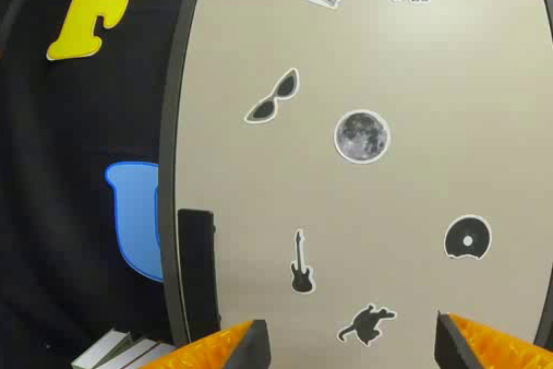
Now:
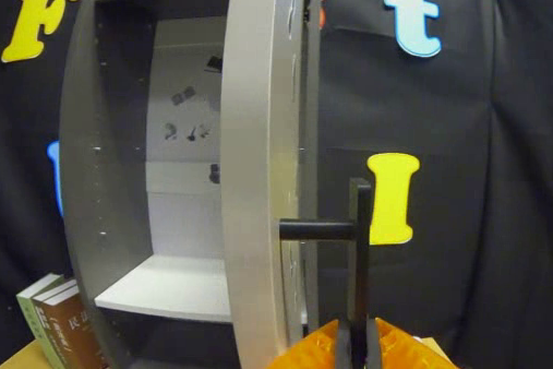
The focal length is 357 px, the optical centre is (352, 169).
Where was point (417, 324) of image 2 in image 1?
hidden
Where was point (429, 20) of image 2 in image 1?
hidden
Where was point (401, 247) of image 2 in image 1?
hidden
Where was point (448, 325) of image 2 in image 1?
hidden
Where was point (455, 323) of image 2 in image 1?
out of view
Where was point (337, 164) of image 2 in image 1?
hidden
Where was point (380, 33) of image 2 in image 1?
hidden
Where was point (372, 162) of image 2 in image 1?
hidden
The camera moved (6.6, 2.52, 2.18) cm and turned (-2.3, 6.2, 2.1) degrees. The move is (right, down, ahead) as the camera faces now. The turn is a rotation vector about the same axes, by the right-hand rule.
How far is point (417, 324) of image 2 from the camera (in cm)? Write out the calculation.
Same point in image 1: hidden, so can't triangulate
Estimated depth ~ 130.5 cm
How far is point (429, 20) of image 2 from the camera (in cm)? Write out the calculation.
Same point in image 1: hidden, so can't triangulate
Estimated depth ~ 122.9 cm
